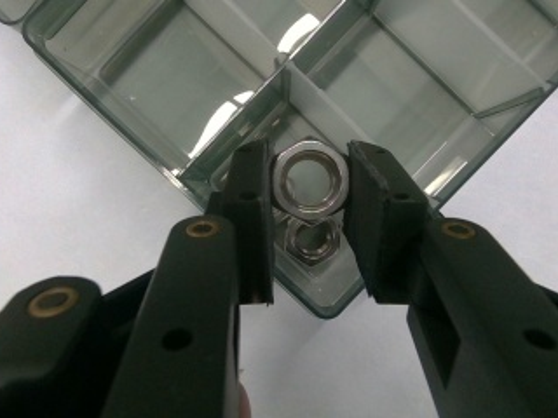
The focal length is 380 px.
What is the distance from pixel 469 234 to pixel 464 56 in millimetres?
80

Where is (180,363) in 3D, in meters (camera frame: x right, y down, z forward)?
(-0.013, 0.021, 0.051)

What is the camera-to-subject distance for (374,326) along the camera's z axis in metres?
0.156

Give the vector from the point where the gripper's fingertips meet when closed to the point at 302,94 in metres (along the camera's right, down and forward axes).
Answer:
(0.001, -0.034, 0.021)

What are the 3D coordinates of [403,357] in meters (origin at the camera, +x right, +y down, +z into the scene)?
(0.052, 0.062, 0.156)

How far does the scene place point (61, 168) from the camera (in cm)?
15.5

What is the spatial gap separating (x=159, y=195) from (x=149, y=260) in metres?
0.027

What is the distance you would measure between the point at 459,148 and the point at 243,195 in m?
0.107

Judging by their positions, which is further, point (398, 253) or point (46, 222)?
point (46, 222)

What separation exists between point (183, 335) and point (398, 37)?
0.467ft

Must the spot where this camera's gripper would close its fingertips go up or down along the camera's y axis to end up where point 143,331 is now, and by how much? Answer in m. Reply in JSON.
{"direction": "down", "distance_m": 0.023}

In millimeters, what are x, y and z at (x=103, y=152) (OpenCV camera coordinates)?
(-71, -23, 155)

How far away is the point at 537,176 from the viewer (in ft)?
0.499

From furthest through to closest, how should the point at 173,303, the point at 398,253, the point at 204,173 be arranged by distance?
the point at 204,173 → the point at 398,253 → the point at 173,303

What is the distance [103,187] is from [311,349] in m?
0.108

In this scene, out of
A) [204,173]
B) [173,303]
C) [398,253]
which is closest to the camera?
[173,303]

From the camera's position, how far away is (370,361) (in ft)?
0.512

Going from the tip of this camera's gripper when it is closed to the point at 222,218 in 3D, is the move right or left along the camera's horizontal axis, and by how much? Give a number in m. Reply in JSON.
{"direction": "left", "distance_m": 0.020}

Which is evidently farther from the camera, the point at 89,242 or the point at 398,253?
the point at 89,242

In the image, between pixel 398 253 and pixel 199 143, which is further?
pixel 199 143

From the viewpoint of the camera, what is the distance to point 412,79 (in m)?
0.152

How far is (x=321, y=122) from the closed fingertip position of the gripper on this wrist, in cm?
4.7

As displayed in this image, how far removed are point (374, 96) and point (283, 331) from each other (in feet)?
0.339

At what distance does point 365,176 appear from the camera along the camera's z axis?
95 millimetres

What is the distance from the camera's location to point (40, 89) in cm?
15.4

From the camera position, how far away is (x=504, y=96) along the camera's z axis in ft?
0.425

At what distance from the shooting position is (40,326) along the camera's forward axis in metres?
0.057
